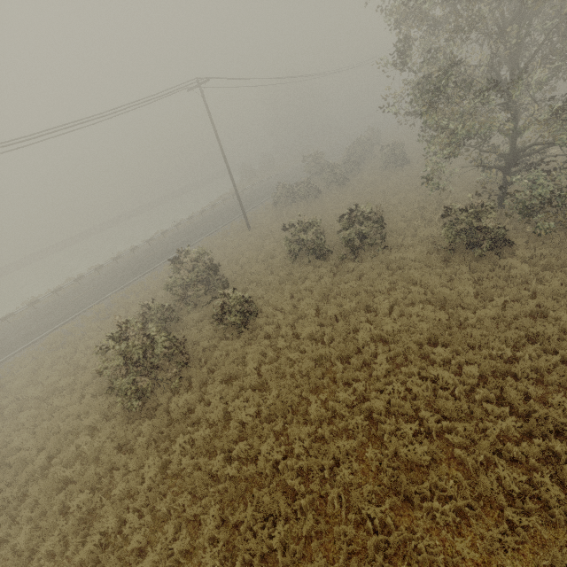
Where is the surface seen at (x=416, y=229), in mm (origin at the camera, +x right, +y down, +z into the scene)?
(8186, -3291, 17406)

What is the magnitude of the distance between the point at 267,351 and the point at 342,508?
20.2 feet

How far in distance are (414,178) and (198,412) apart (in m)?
25.7

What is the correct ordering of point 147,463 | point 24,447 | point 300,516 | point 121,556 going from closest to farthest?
point 300,516, point 121,556, point 147,463, point 24,447

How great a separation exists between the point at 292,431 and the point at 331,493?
205 cm

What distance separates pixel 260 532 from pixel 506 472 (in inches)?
225

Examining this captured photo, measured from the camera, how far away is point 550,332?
873 centimetres

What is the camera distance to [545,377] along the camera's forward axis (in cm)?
793

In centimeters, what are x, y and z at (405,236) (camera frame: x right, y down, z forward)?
(737, -281, 1716)

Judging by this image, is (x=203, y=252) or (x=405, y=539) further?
(x=203, y=252)

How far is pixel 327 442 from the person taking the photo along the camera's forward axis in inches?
331

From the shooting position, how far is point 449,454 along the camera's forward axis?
7273mm

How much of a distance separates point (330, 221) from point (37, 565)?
21.9 m

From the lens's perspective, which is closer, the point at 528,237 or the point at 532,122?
the point at 532,122

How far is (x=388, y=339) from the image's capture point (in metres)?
11.0

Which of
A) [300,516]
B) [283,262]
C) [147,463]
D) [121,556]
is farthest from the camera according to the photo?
[283,262]

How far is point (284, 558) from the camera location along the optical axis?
6.11 m

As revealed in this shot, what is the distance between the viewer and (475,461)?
6.94 meters

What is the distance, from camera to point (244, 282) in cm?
1862

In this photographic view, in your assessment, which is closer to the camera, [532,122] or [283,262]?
[532,122]
